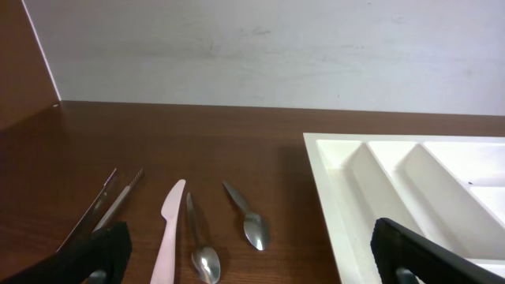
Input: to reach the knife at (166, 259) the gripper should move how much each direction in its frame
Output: Left: 0.092 meters; down: 0.156 meters; forward: 0.116 meters
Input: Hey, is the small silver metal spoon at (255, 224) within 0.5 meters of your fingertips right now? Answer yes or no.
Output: Yes
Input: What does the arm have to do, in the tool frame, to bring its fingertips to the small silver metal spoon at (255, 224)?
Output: Right: 0.002 meters; down: 0.137 meters; forward: 0.147 meters
